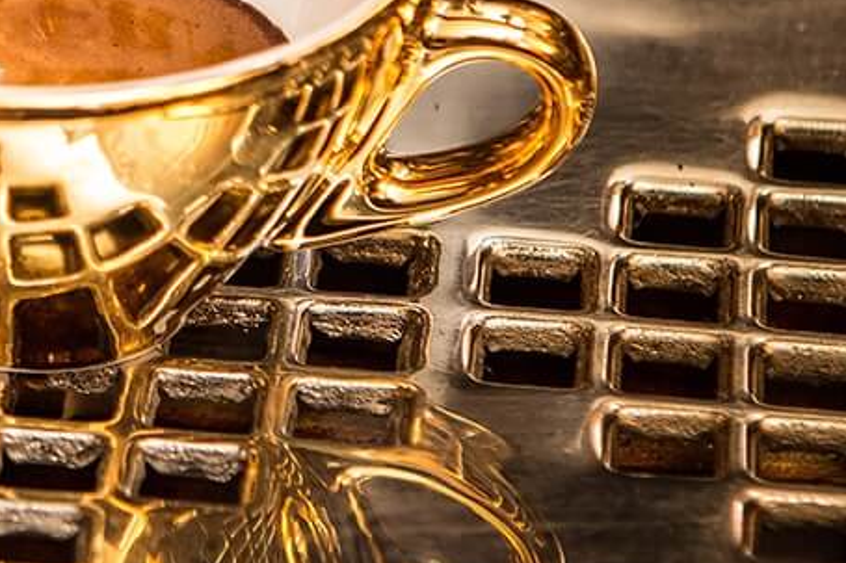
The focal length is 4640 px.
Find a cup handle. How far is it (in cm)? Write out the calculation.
Location: (501, 151)
Edge pixels: (328, 236), (568, 19)
Span in the image = √((568 - 328)² + (236 - 19)²) = 324 px
Physical span ≈ 2.9 cm
Depth = focal length · physical span / span in the image = 4640 · 2.9 / 324 = 41.5 cm
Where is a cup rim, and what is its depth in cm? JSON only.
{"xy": [77, 91], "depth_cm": 40.0}
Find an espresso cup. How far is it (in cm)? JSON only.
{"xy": [97, 157], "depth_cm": 40.1}
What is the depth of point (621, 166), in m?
0.45
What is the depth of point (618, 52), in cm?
46.6
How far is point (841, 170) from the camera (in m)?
0.45
